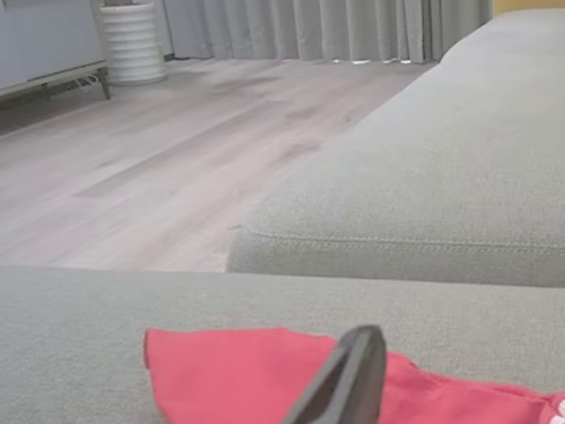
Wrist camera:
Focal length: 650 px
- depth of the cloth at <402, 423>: 0.218 metres.
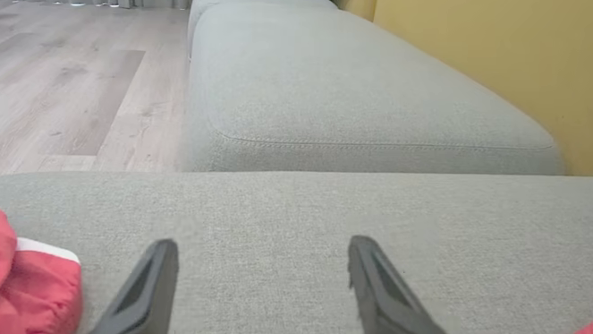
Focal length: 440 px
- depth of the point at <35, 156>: 1.148 metres.
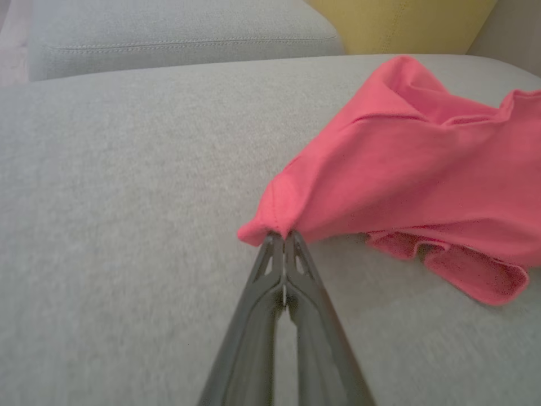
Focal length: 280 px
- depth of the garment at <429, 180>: 0.126 metres.
